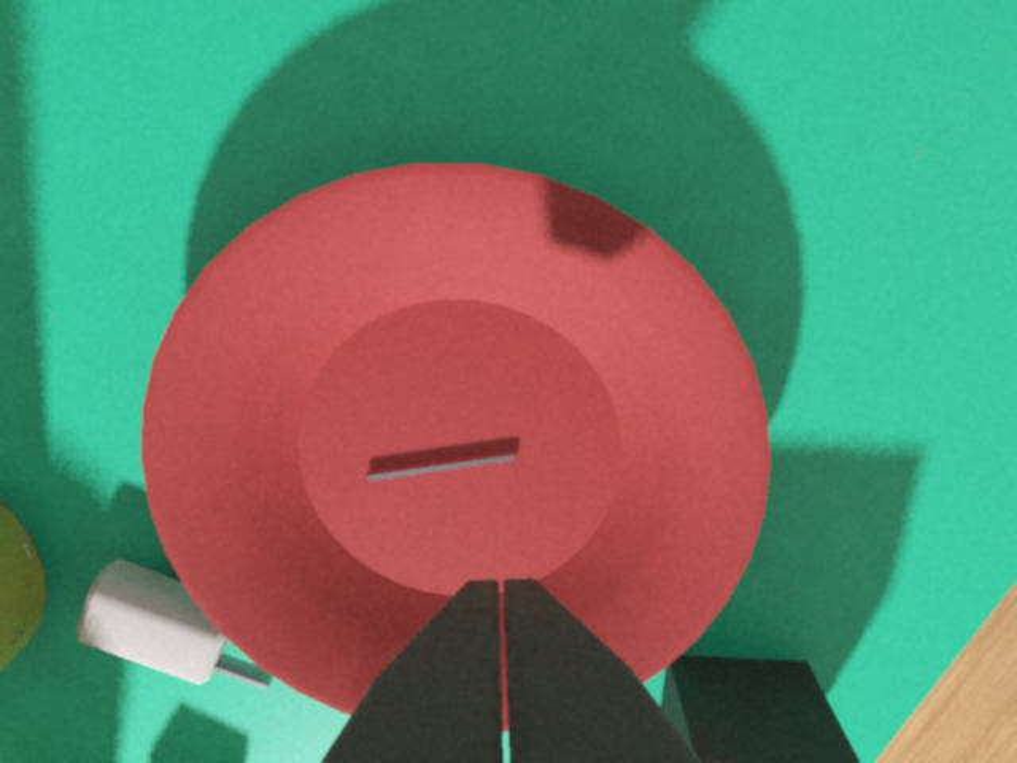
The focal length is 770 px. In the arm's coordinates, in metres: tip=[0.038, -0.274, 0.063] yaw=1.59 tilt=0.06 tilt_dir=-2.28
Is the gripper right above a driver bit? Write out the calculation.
Driver bit: at (442, 464)
Spot straight below the gripper: (505, 484)
Error right in the picture ~ -0.017 m
Error up in the picture ~ 0.007 m
Picture right, in the arm's axes = (cos(yaw), sin(yaw)) = (cos(1.59), sin(1.59)) = (-0.019, 1.000)
Picture up, in the arm's axes = (-sin(yaw), cos(yaw)) = (-1.000, -0.019)
Move = error right * picture right + error up * picture up = -0.017 * (-0.019, 1.000) + 0.007 * (-1.000, -0.019) = (-0.007, -0.017) m
New position = tip + move = (0.038, -0.274) + (-0.007, -0.017) = (0.031, -0.291) m
Length of the move = sqrt((-0.007)**2 + (-0.017)**2) = 0.018 m
Lined up (within 0.02 m)? 0.018 < 0.02, so yes
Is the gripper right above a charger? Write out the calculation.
Charger: at (158, 627)
Spot straight below the gripper: (505, 484)
Error right in the picture ~ -0.099 m
Error up in the picture ~ -0.036 m
Picture right, in the arm's axes = (cos(yaw), sin(yaw)) = (cos(1.59), sin(1.59)) = (-0.019, 1.000)
Picture up, in the arm's axes = (-sin(yaw), cos(yaw)) = (-1.000, -0.019)
Move = error right * picture right + error up * picture up = -0.099 * (-0.019, 1.000) + (-0.036) * (-1.000, -0.019) = (0.038, -0.098) m
New position = tip + move = (0.038, -0.274) + (0.038, -0.098) = (0.076, -0.372) m
Length of the move = sqrt(0.038**2 + (-0.098)**2) = 0.105 m
Lined up (within 0.02 m)? 0.105 >= 0.02, so no
